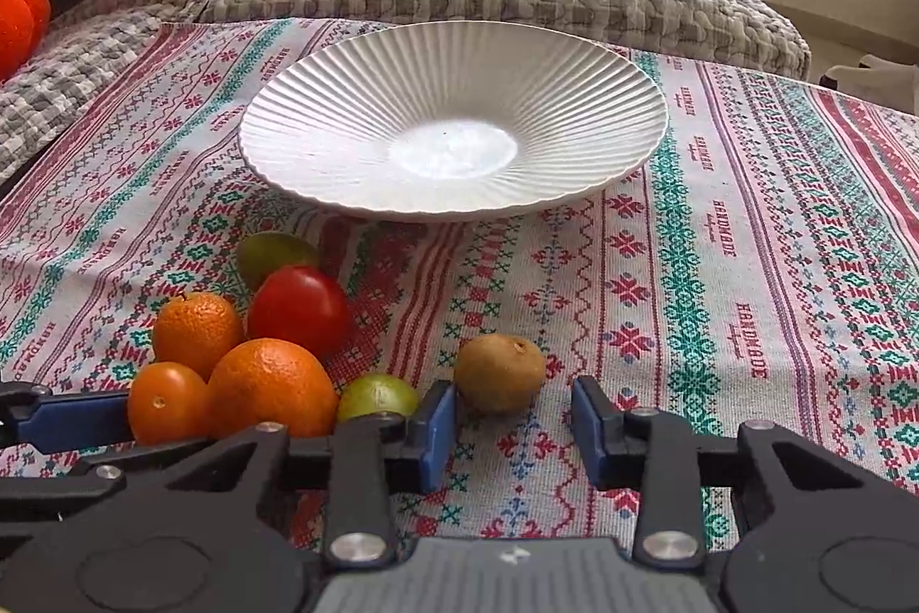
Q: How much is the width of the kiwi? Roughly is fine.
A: approximately 3 centimeters
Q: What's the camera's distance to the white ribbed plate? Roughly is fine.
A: approximately 25 centimeters
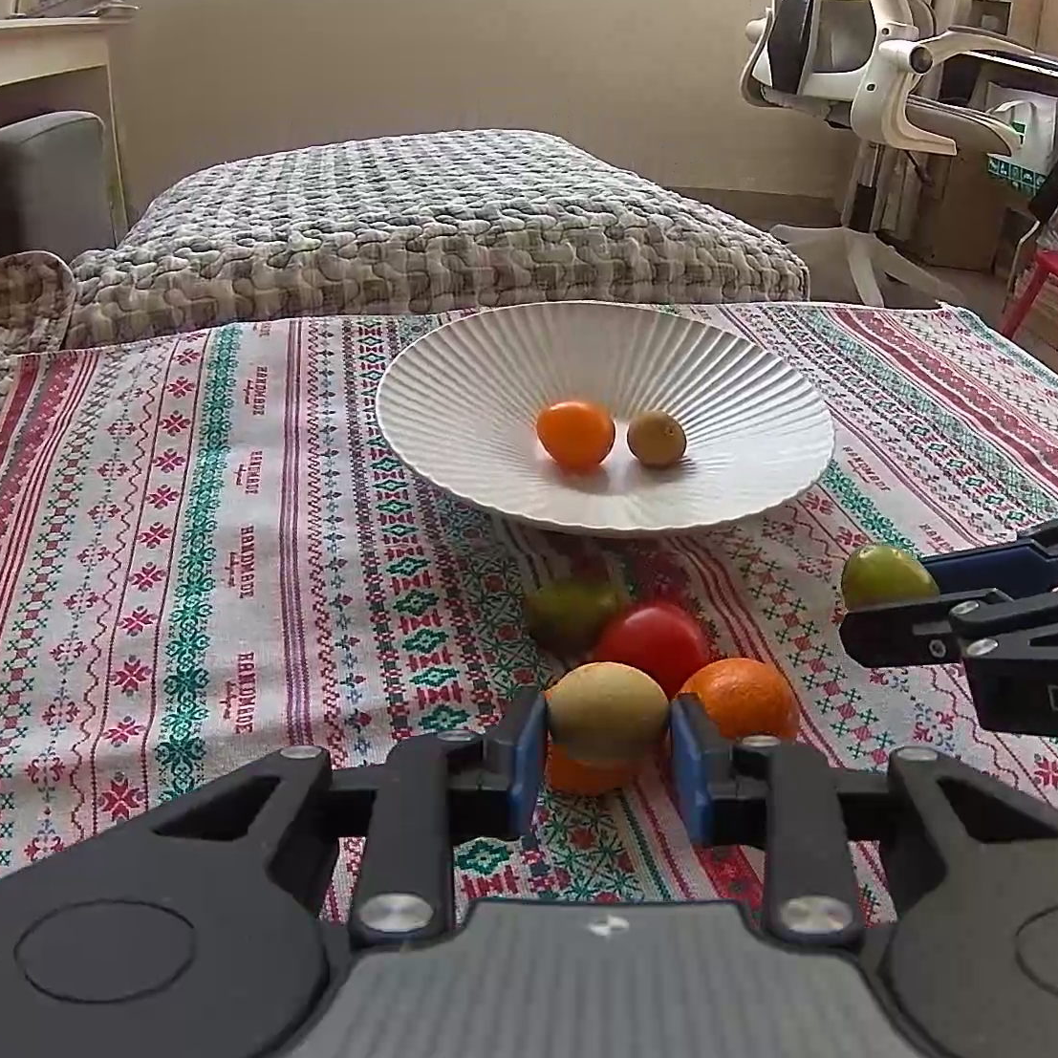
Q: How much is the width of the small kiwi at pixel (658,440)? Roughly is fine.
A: approximately 3 centimeters
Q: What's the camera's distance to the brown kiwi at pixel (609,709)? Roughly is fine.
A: approximately 14 centimeters
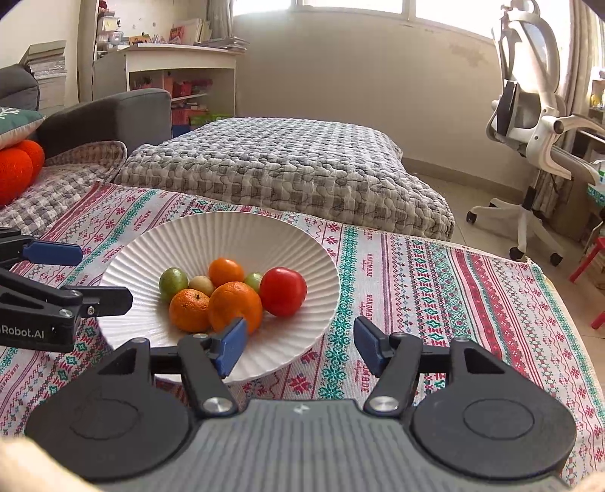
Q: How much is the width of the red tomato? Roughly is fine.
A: approximately 4 centimeters
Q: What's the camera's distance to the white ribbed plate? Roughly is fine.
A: approximately 29 centimeters
